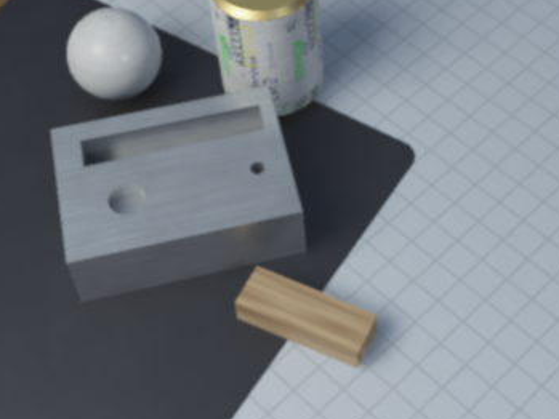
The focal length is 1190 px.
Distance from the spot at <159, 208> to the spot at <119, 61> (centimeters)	12.7
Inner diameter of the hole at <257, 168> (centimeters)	1.0
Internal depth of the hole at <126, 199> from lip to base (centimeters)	1.0
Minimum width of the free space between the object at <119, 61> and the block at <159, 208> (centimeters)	3.7
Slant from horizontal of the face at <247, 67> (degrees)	90
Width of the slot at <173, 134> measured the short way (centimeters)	2.2
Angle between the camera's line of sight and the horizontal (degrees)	56
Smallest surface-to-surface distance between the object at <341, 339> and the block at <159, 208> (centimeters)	1.5
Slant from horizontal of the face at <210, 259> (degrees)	90
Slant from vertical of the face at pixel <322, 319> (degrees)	90
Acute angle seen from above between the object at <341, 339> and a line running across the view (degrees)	27
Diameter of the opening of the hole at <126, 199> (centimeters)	2.4
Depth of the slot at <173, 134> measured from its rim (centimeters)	2.7
